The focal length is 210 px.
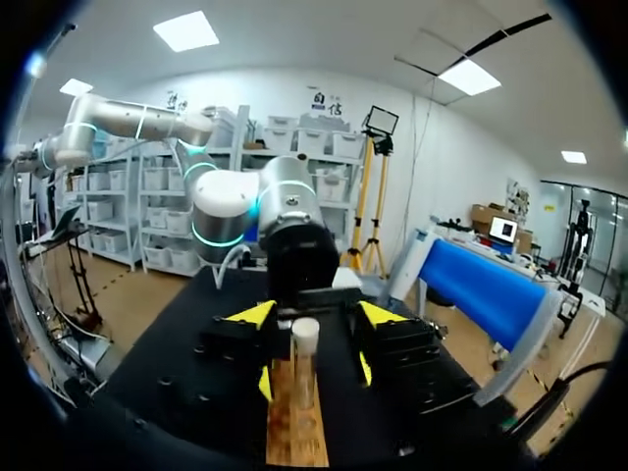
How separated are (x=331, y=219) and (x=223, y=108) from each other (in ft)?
5.567

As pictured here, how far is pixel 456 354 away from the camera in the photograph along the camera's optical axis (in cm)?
116.7

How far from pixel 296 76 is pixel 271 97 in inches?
17.02

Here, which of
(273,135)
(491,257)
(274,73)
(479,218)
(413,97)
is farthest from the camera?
(479,218)

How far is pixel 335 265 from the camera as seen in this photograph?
0.190 m

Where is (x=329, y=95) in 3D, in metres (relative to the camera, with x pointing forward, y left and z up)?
(2.124, -0.131, 1.615)

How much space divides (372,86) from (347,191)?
1464 mm

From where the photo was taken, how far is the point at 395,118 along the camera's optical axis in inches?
60.58

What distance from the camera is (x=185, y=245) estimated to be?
2.013m

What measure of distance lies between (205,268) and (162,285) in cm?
163.8

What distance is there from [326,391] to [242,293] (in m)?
0.383

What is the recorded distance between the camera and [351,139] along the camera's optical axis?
1.741 meters

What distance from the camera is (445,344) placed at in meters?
1.321

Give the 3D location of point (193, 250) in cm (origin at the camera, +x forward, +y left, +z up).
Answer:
(192.3, 133.1, -22.6)

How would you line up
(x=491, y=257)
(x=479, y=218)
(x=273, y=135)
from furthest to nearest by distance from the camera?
1. (x=479, y=218)
2. (x=273, y=135)
3. (x=491, y=257)

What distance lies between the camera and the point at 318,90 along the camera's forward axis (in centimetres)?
209.7

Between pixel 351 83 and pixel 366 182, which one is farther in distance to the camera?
pixel 351 83

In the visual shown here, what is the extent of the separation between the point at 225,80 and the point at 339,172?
1957mm

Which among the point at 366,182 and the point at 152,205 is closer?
the point at 366,182

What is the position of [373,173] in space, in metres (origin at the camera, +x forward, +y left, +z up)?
(2.348, -0.655, 0.672)

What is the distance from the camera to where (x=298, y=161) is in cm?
38.1

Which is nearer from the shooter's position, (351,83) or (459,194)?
(351,83)

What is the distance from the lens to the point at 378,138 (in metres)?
1.893
